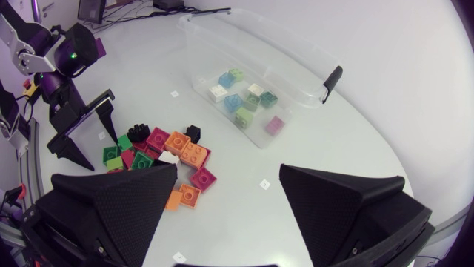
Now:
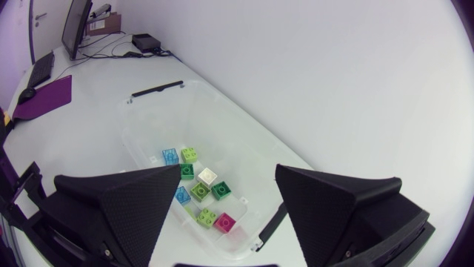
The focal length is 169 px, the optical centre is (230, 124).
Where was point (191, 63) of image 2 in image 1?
hidden
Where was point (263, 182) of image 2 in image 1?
[306, 84]
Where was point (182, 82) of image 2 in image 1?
[229, 9]
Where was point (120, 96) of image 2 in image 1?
[158, 42]
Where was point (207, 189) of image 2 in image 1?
[258, 98]
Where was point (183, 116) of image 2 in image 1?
[230, 39]
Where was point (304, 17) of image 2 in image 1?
out of view
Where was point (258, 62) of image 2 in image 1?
[282, 5]
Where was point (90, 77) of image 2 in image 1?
[121, 35]
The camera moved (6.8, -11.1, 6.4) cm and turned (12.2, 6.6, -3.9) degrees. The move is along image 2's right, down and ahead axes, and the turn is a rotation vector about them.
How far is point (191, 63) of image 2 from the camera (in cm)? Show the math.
Same point in image 1: hidden, so can't triangulate
Depth by eye ≈ 76.9 cm
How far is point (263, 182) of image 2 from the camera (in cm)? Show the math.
Same point in image 1: (306, 84)
Lens distortion: too large to triangulate
Depth by eye ≈ 29.6 cm
